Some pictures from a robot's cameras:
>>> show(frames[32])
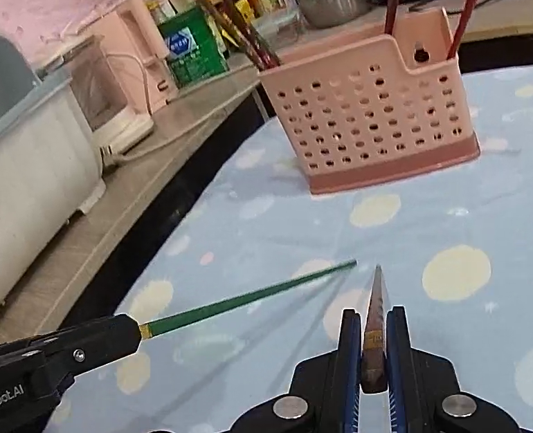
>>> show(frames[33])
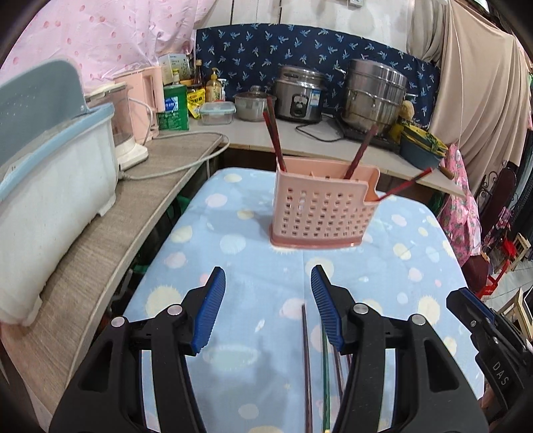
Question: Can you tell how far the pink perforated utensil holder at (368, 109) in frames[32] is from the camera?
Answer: 38.2 centimetres

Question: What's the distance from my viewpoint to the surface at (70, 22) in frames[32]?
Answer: 84.0 centimetres

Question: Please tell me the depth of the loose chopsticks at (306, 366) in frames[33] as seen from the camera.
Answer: 21.1 centimetres

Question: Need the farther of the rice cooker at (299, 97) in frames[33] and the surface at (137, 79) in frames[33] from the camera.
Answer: the rice cooker at (299, 97) in frames[33]

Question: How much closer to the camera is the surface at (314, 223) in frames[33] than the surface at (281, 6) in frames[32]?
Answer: 79.6 centimetres

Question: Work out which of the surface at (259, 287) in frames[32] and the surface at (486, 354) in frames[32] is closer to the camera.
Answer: the surface at (486, 354) in frames[32]

